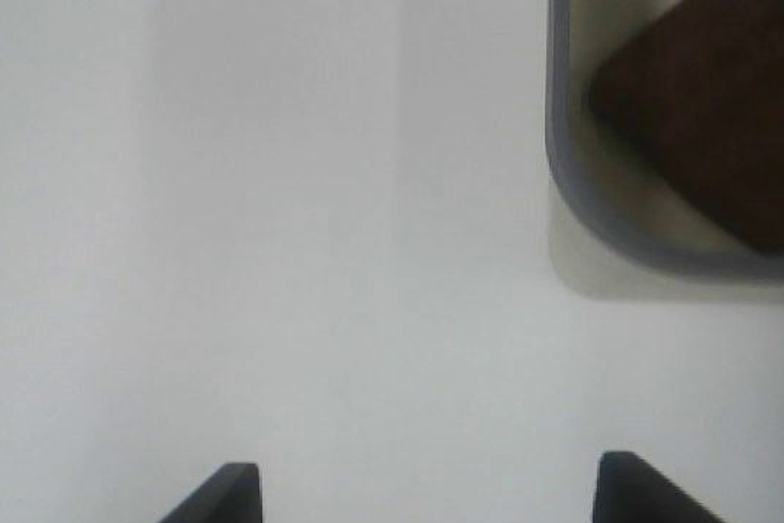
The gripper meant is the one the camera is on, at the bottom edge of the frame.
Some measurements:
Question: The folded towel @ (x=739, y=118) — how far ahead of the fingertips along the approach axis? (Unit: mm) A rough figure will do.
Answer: 305 millimetres

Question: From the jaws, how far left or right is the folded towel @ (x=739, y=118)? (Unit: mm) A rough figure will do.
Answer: Right: 179 millimetres

